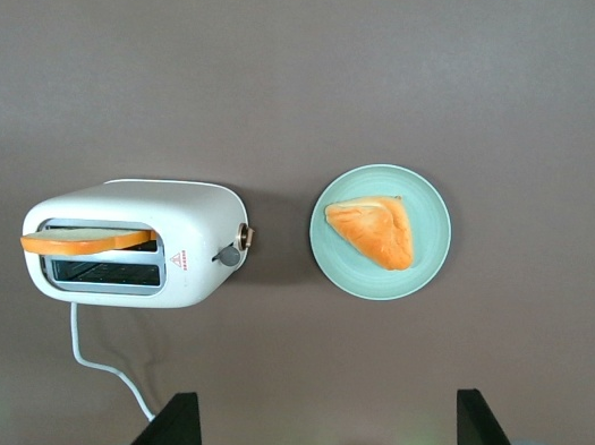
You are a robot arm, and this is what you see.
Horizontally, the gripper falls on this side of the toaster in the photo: right
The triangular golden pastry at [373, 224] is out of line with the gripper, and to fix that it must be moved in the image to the left.
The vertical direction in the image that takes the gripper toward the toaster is up.
